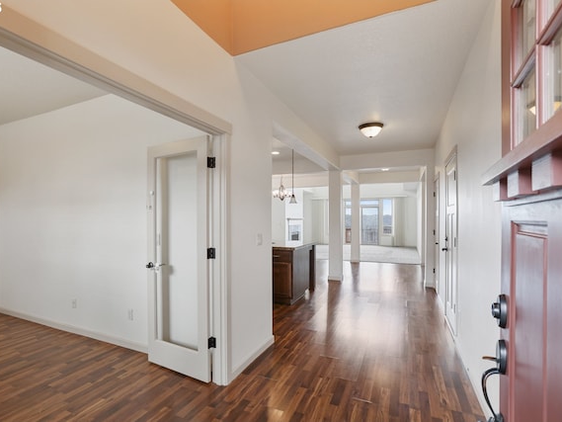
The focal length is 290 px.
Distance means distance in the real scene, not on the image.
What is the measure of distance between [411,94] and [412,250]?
10.6m

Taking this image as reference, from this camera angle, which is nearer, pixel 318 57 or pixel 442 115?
pixel 318 57

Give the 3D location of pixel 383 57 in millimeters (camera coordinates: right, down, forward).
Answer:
(897, -1341, 2548)

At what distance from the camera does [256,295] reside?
291 cm

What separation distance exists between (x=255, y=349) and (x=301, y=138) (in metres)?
2.78

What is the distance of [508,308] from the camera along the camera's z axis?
0.90m

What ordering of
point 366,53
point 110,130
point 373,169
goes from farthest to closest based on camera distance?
point 373,169, point 110,130, point 366,53

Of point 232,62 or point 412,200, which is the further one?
point 412,200

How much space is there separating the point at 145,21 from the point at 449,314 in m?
4.41

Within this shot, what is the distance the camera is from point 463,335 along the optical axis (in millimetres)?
2838

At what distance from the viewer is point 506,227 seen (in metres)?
0.93

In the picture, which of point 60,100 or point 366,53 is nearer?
point 366,53

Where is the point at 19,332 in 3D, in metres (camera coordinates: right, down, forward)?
(-3.25, 1.51, 3.47)

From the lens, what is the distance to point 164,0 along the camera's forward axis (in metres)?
1.83

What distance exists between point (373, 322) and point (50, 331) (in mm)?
4148

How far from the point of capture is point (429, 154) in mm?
6096

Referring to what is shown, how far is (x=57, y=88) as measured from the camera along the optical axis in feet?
10.1

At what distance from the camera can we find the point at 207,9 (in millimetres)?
2263

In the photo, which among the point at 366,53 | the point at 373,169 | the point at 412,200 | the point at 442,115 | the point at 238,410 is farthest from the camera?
the point at 412,200

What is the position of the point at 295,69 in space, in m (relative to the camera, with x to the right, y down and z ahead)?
(0.14, -1.34, 2.74)

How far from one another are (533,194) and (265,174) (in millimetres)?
2536

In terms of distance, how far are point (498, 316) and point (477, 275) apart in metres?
1.58

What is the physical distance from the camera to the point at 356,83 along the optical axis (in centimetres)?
302
